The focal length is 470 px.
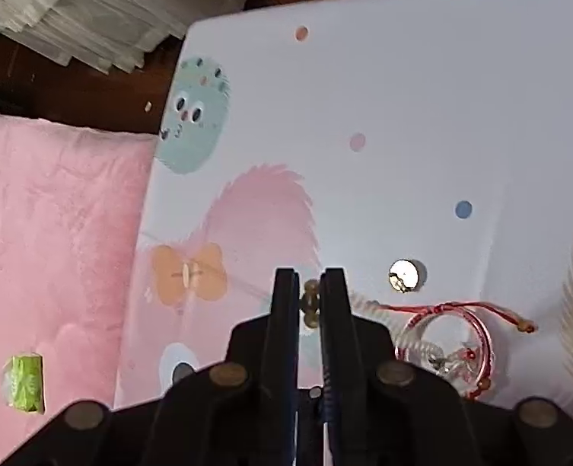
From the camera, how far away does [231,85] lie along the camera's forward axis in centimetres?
40.6

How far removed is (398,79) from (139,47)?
1.57 m

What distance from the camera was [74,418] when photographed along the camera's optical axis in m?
0.07

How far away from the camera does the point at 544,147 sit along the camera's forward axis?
22.7cm

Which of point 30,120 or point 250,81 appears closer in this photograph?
point 250,81

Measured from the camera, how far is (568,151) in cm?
21.8

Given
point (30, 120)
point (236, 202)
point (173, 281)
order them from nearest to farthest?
point (236, 202) < point (173, 281) < point (30, 120)

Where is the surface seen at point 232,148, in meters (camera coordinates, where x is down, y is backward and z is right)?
(-0.072, -0.395, -0.047)

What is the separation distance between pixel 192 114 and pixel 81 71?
215.5 centimetres

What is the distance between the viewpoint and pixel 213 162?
41.0 cm

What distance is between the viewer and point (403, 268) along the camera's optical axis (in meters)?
0.28

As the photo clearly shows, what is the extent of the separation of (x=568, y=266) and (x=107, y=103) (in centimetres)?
207.1

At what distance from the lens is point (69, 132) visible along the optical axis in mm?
1009

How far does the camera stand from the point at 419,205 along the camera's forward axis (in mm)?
278

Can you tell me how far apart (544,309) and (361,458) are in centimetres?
19.6

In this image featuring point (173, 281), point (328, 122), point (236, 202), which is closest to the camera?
point (328, 122)

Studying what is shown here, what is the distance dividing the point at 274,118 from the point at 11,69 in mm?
3326

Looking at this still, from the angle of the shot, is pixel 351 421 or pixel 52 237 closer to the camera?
pixel 351 421

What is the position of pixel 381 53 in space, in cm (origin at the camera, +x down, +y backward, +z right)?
(-12.4, -30.3, 6.6)

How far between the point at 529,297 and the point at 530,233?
35mm

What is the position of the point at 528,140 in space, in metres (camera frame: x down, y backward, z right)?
(-0.049, -0.234, 0.137)

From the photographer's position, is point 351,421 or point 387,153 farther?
point 387,153

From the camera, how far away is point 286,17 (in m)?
0.37
